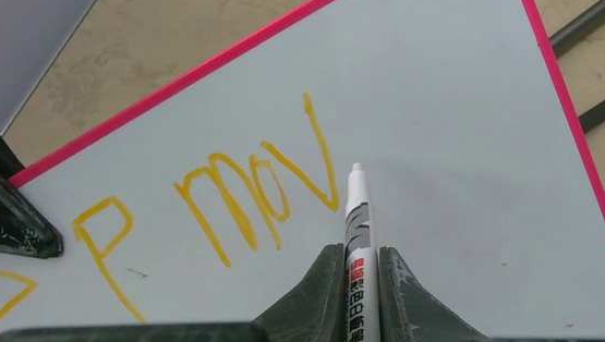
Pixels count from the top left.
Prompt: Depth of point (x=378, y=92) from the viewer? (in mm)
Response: 219 mm.

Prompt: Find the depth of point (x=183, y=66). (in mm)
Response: 600 mm.

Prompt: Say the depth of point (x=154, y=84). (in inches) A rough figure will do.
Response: 24 in.

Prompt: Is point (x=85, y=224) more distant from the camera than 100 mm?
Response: Yes.

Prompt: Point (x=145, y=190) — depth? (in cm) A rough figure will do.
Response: 24 cm.

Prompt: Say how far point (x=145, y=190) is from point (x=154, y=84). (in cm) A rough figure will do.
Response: 40 cm.

